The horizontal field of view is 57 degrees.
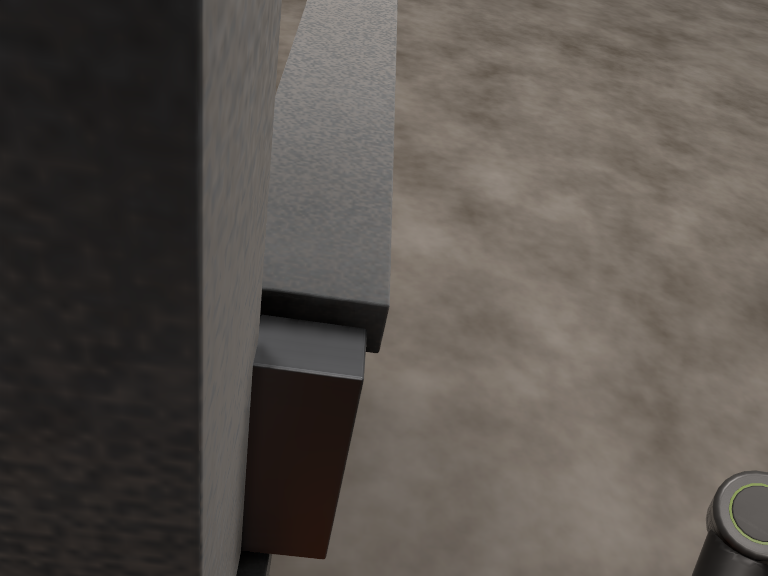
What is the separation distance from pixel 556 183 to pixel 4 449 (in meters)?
2.00

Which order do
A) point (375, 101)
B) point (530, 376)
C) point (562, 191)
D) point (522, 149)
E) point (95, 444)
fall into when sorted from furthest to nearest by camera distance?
point (522, 149), point (562, 191), point (530, 376), point (375, 101), point (95, 444)

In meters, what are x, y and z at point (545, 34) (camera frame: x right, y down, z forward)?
(0.715, -1.122, 3.115)

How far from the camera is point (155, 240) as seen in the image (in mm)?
174

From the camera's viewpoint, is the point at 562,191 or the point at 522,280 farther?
the point at 562,191

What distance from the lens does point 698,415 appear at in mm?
1434

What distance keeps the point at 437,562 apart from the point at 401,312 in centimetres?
57.6

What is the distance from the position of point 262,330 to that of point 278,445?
0.07 metres

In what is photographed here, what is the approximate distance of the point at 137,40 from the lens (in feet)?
0.47

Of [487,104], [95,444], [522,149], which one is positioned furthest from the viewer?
[487,104]

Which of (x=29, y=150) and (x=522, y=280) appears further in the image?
(x=522, y=280)

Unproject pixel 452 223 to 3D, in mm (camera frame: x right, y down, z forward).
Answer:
(178, -168, 1829)

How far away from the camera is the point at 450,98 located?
242.7 centimetres

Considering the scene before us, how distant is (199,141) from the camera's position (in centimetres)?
15.7

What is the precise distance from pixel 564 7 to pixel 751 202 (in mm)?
1720

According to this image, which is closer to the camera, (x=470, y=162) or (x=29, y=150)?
(x=29, y=150)

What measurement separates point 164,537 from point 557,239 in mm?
1695

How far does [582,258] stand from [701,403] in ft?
1.60

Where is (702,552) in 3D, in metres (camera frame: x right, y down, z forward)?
(0.333, 0.277, 0.737)

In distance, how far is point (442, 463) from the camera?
1237mm

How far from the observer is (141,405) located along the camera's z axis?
0.703 feet

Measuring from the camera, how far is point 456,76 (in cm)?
258.4

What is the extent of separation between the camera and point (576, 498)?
122.7 centimetres
